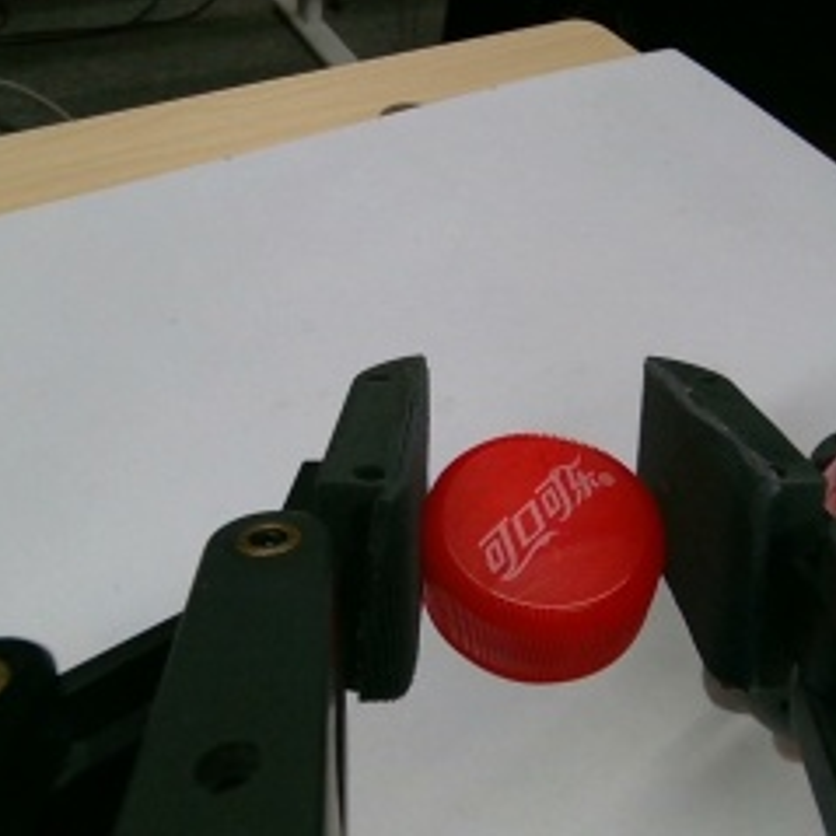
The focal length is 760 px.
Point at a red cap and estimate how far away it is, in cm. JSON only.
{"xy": [543, 554], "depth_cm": 9.1}
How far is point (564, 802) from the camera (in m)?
0.273
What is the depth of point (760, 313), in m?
0.448
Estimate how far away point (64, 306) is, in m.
0.362
